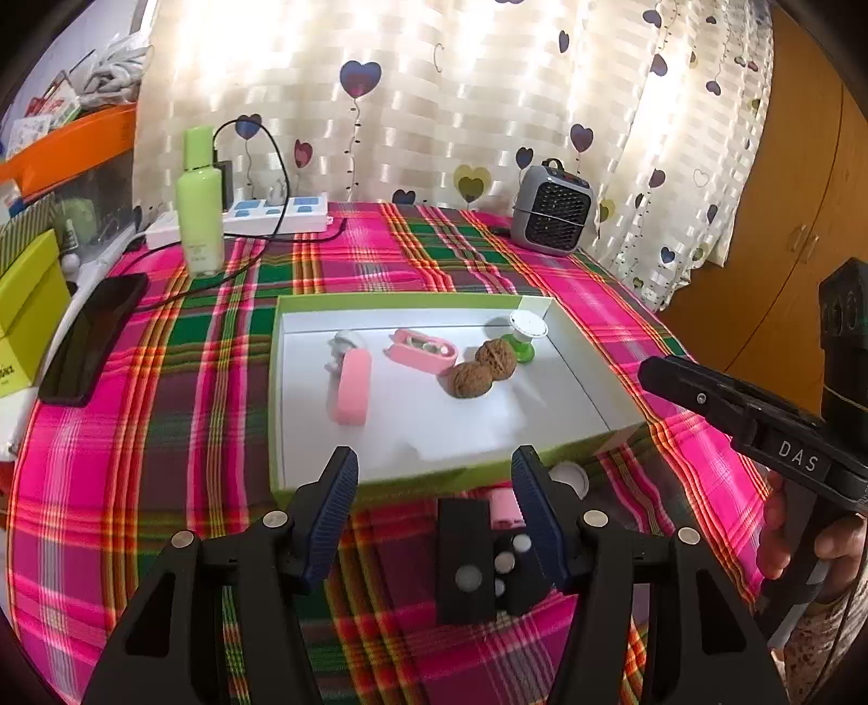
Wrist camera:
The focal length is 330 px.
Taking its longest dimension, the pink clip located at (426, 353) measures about 4.4cm.
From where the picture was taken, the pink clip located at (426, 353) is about 23.2cm away.
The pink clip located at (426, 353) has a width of 2.6cm.
